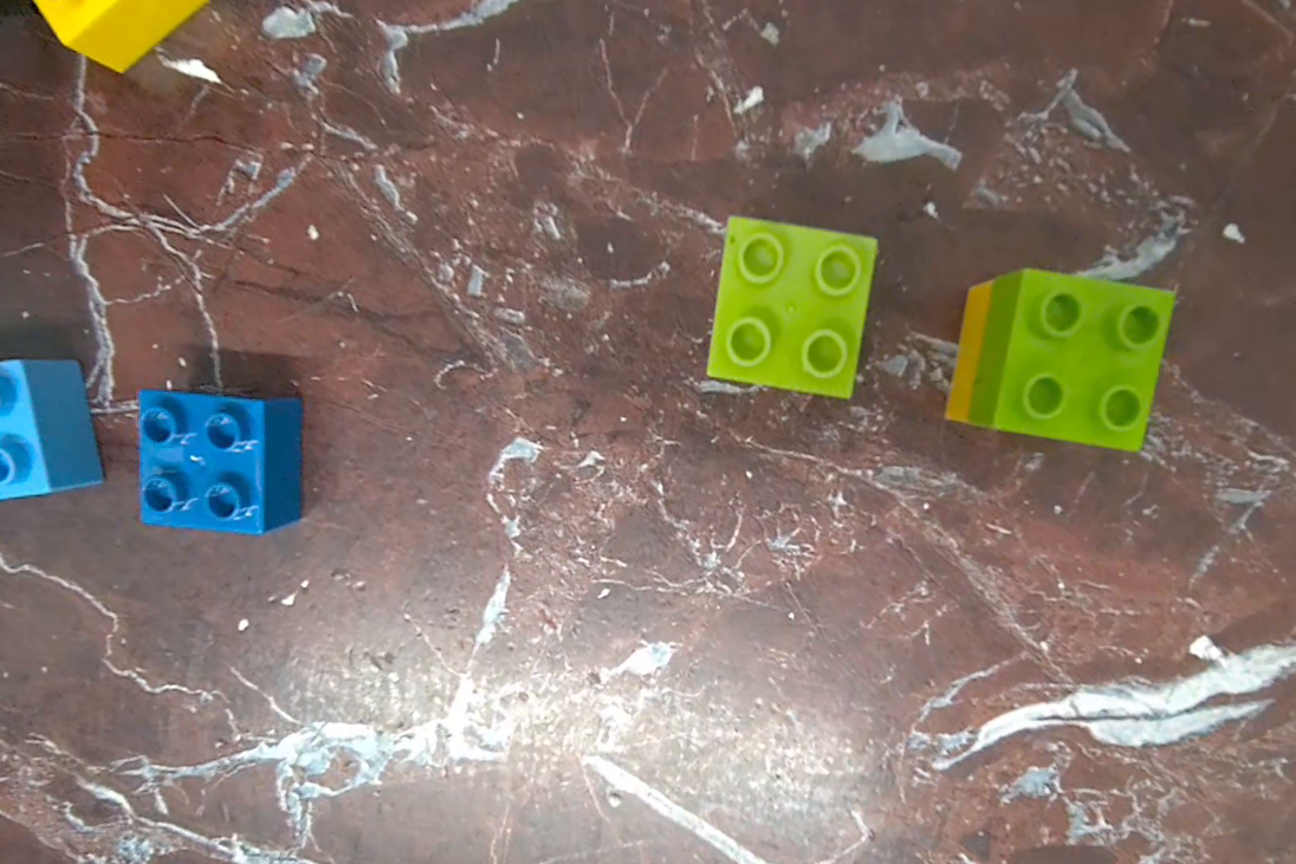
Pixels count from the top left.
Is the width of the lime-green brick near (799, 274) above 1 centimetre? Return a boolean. True
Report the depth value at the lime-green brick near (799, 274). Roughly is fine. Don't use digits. Seventeen centimetres
